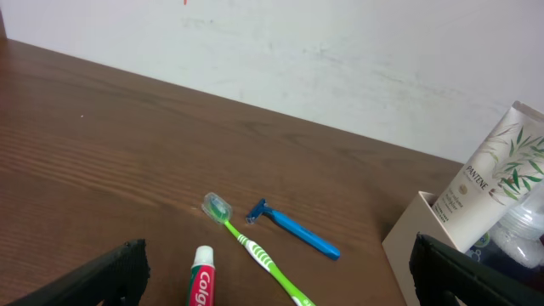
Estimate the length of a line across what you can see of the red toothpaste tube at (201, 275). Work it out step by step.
True span ≈ 1.9 cm
Edges: (191, 275), (214, 276)
Span in pixels = sqrt((214 - 191)^2 + (276 - 275)^2) = 23 px
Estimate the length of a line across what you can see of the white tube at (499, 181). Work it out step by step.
True span ≈ 5.5 cm
Edges: (471, 158), (520, 198)
Span in pixels = sqrt((520 - 471)^2 + (198 - 158)^2) = 63 px
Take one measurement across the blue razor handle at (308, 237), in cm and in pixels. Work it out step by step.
True span ≈ 9.7 cm
Edges: (266, 210), (338, 256)
Span in pixels = sqrt((338 - 266)^2 + (256 - 210)^2) = 85 px
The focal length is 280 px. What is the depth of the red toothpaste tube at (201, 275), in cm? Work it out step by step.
Distance = focal length * true span / span in pixels = 280 * 1.9 / 23 = 23.1 cm
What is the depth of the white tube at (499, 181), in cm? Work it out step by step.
Distance = focal length * true span / span in pixels = 280 * 5.5 / 63 = 24.4 cm
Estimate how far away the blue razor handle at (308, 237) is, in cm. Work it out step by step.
Distance = focal length * true span / span in pixels = 280 * 9.7 / 85 = 32.0 cm
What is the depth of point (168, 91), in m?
0.56
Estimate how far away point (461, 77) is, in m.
0.56
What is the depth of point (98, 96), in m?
0.48
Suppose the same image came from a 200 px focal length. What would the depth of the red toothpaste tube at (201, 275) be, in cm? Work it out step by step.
Distance = focal length * true span / span in pixels = 200 * 1.9 / 23 = 16.5 cm
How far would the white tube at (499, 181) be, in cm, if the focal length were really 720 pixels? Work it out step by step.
Distance = focal length * true span / span in pixels = 720 * 5.5 / 63 = 62.9 cm
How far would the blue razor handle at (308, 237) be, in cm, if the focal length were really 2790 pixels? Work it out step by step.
Distance = focal length * true span / span in pixels = 2790 * 9.7 / 85 = 318.4 cm
